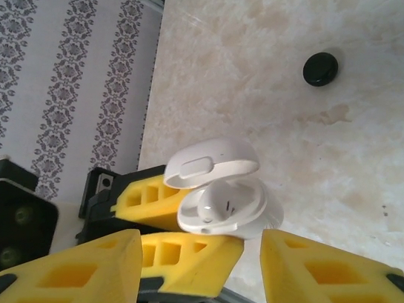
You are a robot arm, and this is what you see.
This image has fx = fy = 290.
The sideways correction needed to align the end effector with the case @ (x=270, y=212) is 3.0 centimetres right.
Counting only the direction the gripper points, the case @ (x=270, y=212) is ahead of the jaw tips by 3.0 centimetres.
